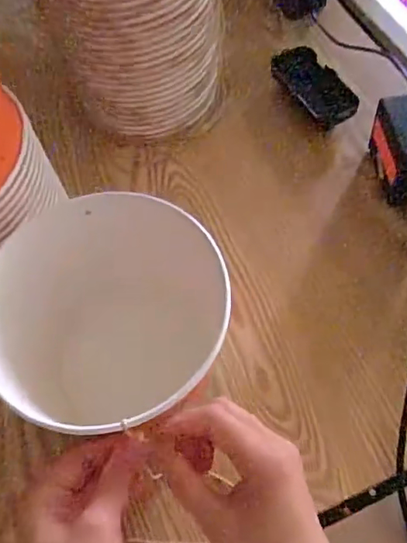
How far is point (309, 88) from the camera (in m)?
0.583
